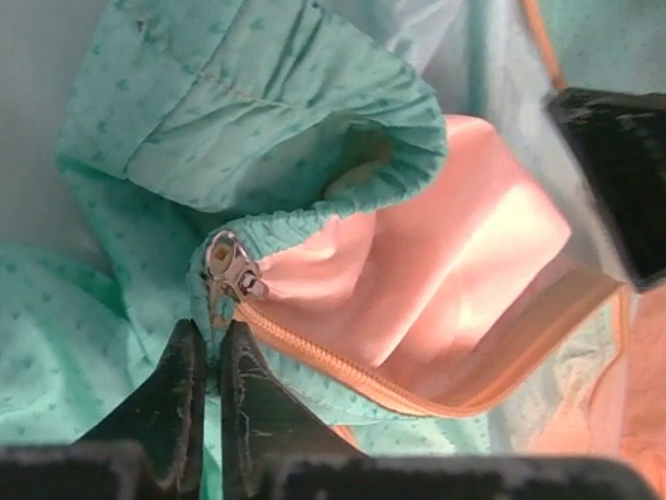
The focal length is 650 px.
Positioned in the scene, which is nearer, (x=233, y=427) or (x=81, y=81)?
(x=233, y=427)

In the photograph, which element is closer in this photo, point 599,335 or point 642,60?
point 642,60

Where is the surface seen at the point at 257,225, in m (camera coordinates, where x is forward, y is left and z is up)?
(0.145, 0.017, 0.005)

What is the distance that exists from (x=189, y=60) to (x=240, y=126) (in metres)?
0.02

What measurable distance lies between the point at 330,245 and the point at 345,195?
0.59 inches

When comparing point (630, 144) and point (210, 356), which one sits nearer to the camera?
point (210, 356)

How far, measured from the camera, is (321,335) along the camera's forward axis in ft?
0.57

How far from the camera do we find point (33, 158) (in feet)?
0.43

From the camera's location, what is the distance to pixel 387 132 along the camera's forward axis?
0.16 metres

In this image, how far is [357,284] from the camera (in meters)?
0.18

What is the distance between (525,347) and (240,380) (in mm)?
170

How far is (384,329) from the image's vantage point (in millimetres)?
184

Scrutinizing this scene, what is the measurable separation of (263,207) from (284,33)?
45 mm

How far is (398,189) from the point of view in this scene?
0.524 feet

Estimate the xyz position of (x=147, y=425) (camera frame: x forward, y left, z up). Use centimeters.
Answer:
(8.4, 2.5, -2.4)

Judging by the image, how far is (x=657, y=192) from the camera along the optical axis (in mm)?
232

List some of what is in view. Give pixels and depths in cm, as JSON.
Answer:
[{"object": "metal zip slider", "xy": [233, 269], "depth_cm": 14.1}, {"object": "orange zip", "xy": [365, 380], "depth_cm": 17.9}]

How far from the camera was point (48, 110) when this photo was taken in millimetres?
130
